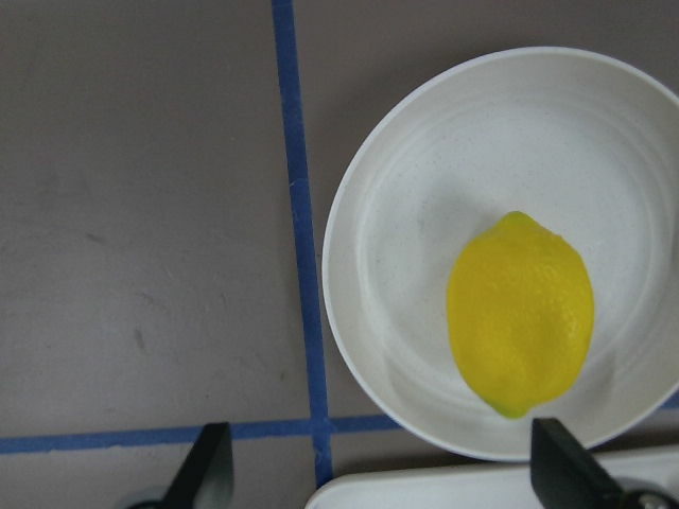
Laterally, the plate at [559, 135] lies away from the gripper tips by 9.5 cm right.
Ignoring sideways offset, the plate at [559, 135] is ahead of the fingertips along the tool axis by 9.6 cm.
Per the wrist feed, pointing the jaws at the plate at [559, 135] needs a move up.
